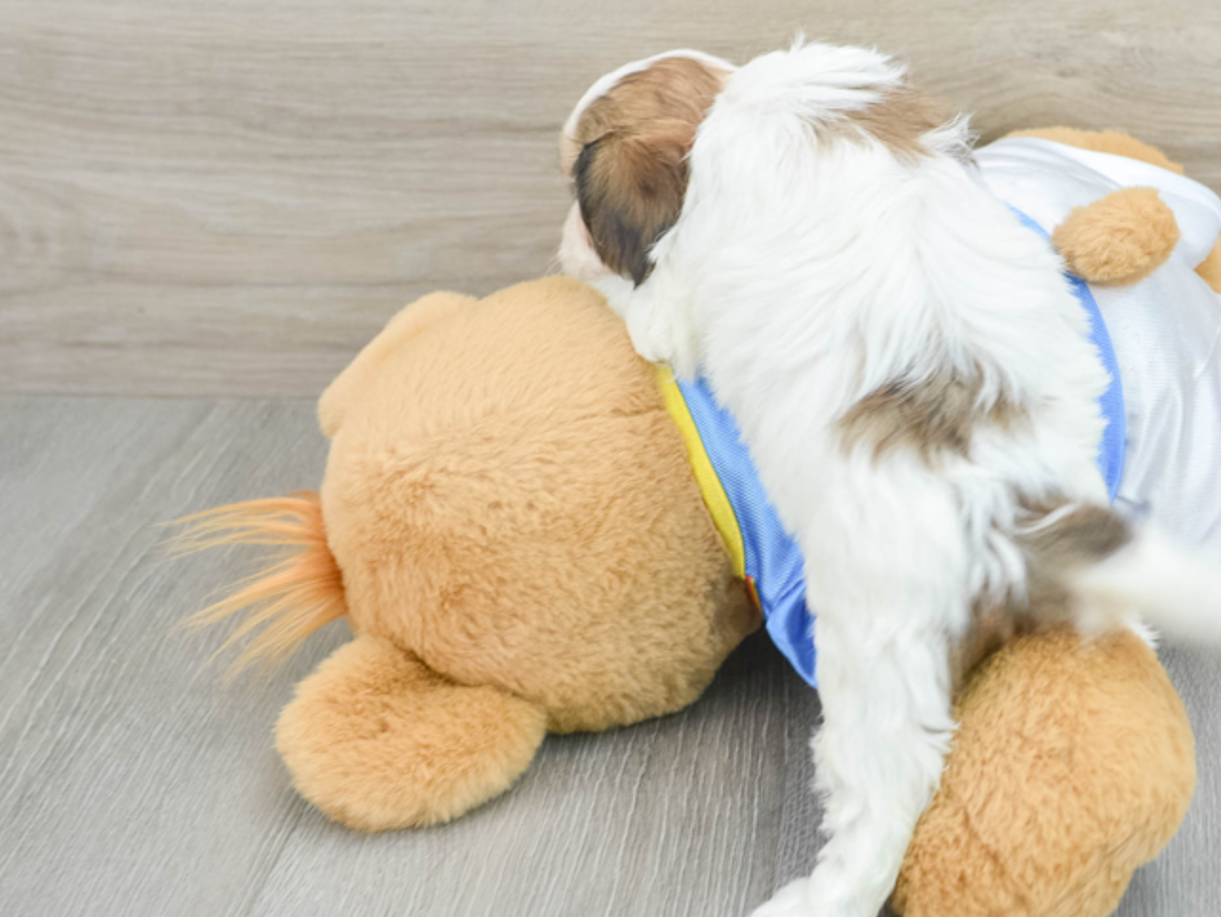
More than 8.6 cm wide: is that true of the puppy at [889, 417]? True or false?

true

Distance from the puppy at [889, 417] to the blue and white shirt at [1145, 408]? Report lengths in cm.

11 cm

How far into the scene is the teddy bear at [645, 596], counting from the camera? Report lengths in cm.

61 cm

